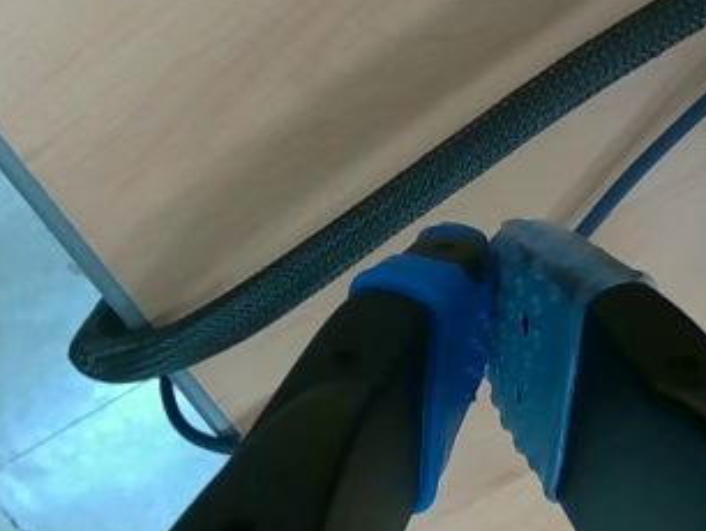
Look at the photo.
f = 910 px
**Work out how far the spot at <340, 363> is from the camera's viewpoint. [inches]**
Close to 4in.

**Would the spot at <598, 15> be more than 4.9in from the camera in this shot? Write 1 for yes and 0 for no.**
1

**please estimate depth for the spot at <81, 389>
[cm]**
Somewhere near 110cm.

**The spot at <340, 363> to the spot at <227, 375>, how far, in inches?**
They're about 8in apart.

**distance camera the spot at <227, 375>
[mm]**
Roughly 301mm from the viewpoint.

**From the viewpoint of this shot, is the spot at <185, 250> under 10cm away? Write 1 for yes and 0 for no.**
0

